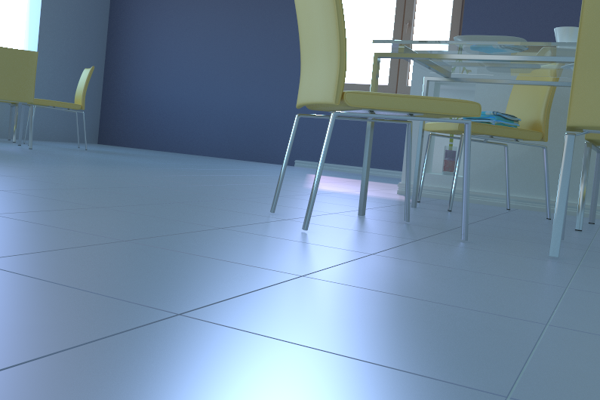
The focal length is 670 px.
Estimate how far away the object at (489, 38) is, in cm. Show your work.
Endpoints: (453, 37), (525, 39)
Physical size ≈ 23.4 cm
Size in pixels = √((525 − 453)² + (39 − 37)²) = 72 px
Depth = focal length × physical size ÷ size in pixels = 670 × 23.4 ÷ 72 = 217.7 cm
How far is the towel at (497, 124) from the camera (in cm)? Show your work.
Endpoints: (481, 123), (518, 127)
Physical size ≈ 16.4 cm
Size in pixels = √((518 − 481)² + (127 − 123)²) = 37 px
Depth = focal length × physical size ÷ size in pixels = 670 × 16.4 ÷ 37 = 297.0 cm
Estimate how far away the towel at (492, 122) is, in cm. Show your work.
Endpoints: (470, 121), (518, 124)
Physical size ≈ 21.5 cm
Size in pixels = √((518 − 470)² + (124 − 121)²) = 48 px
Depth = focal length × physical size ÷ size in pixels = 670 × 21.5 ÷ 48 = 300.1 cm
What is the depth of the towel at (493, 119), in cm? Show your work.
Endpoints: (468, 118), (518, 123)
Physical size ≈ 22.7 cm
Size in pixels = √((518 − 468)² + (123 − 118)²) = 50 px
Depth = focal length × physical size ÷ size in pixels = 670 × 22.7 ÷ 50 = 304.2 cm
